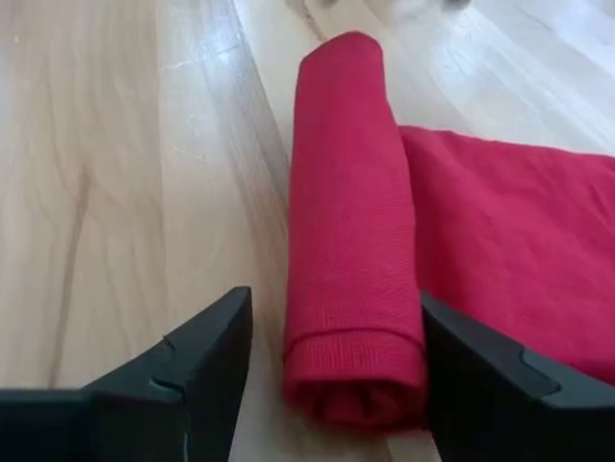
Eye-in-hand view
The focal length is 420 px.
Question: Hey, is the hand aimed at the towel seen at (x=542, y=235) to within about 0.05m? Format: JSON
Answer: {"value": false}

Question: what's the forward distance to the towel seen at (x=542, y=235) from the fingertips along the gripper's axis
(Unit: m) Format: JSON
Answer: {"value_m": 0.026}

